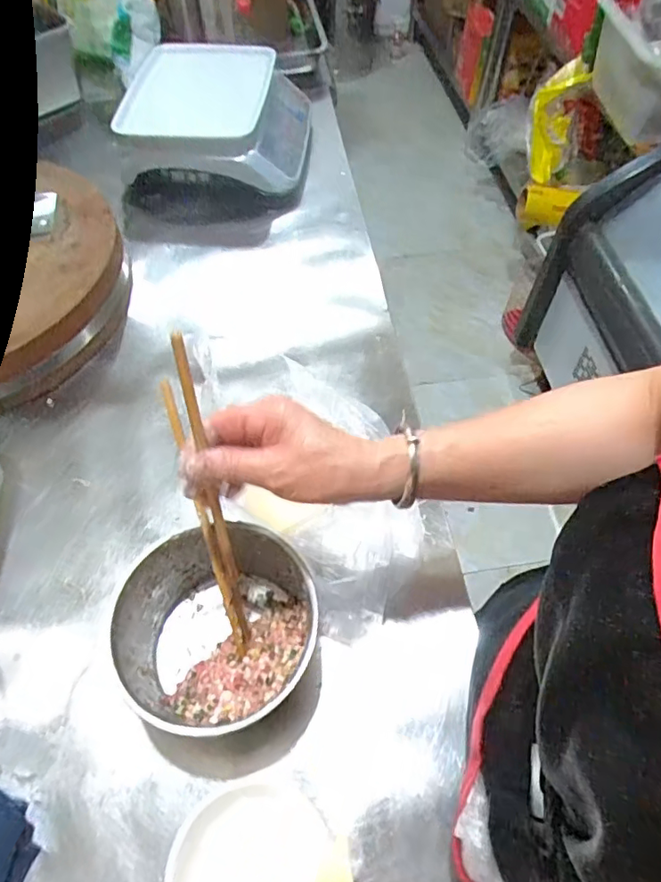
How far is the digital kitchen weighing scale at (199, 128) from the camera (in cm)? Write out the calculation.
Endpoints: (111, 120), (311, 120)
Actual size ~ 29.9 cm
Size in pixels = 311 - 111 = 200 px
Focal length ~ 540 px
Depth = focal length * actual size / size in pixels = 540 * 29.9 / 200 = 80.7 cm
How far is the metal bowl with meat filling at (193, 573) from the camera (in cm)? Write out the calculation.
Endpoints: (228, 522), (227, 734)
Actual size ~ 18.3 cm
Size in pixels = sqrt((228 - 227)**2 + (734 - 522)**2) = 212 px
Depth = focal length * actual size / size in pixels = 540 * 18.3 / 212 = 46.6 cm
